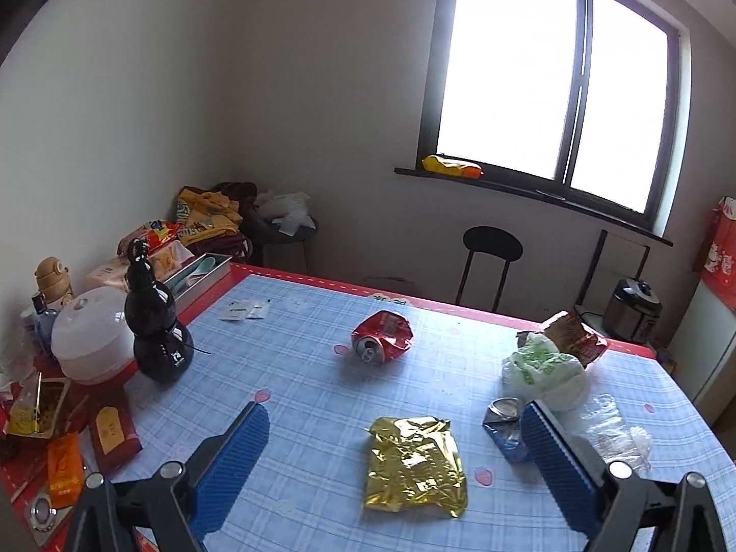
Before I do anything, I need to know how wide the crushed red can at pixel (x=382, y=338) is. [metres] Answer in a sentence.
The crushed red can at pixel (x=382, y=338) is roughly 0.106 metres across.
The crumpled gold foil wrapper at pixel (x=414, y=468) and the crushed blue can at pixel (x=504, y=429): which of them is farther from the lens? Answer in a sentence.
Between the crumpled gold foil wrapper at pixel (x=414, y=468) and the crushed blue can at pixel (x=504, y=429), the object deeper in the scene is the crushed blue can.
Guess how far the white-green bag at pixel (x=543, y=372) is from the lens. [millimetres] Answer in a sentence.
The white-green bag at pixel (x=543, y=372) has a depth from the camera of 402 millimetres.
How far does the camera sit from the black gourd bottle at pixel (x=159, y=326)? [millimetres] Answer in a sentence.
Looking through the camera, the black gourd bottle at pixel (x=159, y=326) is about 345 millimetres away.
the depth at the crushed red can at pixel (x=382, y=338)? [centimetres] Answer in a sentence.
Measured from the camera, the crushed red can at pixel (x=382, y=338) is 47.7 centimetres away.
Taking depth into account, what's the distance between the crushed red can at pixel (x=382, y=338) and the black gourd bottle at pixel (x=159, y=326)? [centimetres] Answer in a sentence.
A straight line from the crushed red can at pixel (x=382, y=338) to the black gourd bottle at pixel (x=159, y=326) would be 33.5 centimetres long.
